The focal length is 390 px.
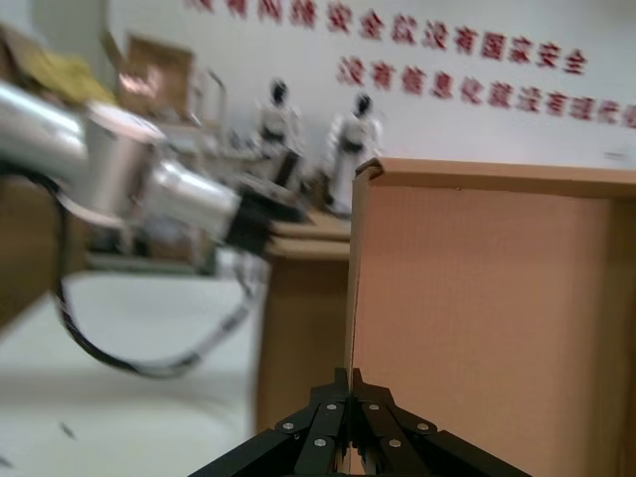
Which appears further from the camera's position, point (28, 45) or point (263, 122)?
point (263, 122)

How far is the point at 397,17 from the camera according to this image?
4.144 m

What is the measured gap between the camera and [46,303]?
26.48 inches

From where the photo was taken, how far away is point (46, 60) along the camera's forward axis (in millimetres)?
1620

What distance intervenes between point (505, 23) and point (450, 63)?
28.84 inches

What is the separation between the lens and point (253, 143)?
367.1cm

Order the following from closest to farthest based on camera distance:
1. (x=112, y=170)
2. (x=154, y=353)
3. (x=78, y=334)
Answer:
(x=112, y=170)
(x=78, y=334)
(x=154, y=353)

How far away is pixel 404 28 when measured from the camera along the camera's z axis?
4.180 meters

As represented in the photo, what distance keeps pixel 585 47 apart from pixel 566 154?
3.938 ft

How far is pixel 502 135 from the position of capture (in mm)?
4583

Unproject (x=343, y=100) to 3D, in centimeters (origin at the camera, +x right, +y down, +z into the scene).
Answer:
(25.7, -155.4, 431.2)

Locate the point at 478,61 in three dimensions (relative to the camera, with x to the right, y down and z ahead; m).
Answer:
(1.781, -2.023, 4.343)

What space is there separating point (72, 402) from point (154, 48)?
1.603 meters

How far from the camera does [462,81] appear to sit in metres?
4.386

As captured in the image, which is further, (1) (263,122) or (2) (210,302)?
(1) (263,122)

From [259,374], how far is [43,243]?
4.913 ft

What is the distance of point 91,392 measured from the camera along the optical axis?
0.474m

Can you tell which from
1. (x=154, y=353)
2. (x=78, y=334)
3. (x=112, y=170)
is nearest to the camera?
(x=112, y=170)

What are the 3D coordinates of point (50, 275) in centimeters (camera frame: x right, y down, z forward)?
(-103.3, 13.3, 147.4)

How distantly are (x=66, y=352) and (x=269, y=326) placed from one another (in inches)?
16.13

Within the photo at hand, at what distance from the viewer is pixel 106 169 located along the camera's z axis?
40.7cm

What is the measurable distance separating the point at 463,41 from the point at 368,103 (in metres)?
1.529
